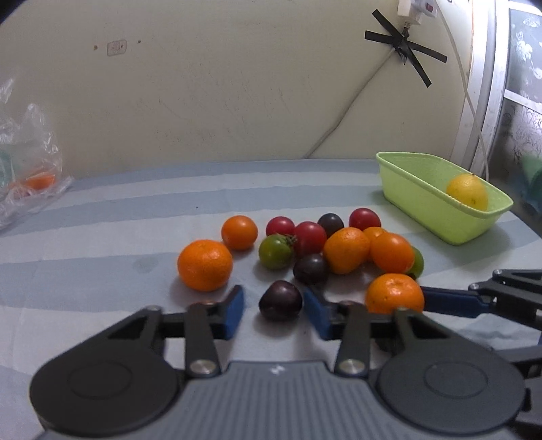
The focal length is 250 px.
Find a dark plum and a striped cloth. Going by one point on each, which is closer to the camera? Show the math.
Dark plum: pixel (280, 301), depth ≈ 14.5 cm
Striped cloth: pixel (102, 264), depth ≈ 17.7 cm
Comparison: 14.5 < 17.7
Answer: dark plum
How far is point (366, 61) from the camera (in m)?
0.35
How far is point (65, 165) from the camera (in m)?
0.31
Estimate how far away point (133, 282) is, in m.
0.17
